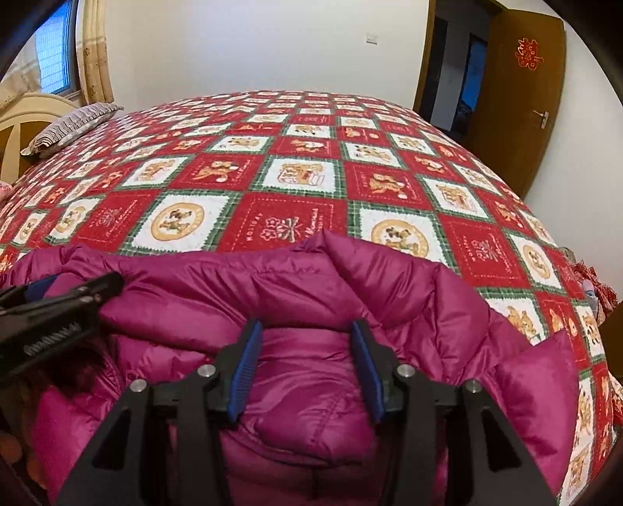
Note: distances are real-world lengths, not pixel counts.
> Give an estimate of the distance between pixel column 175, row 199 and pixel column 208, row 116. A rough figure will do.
40 cm
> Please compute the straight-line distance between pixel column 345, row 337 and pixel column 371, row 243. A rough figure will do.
6 cm
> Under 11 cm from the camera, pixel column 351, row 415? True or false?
True
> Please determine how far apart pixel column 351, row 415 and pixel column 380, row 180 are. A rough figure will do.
24 cm
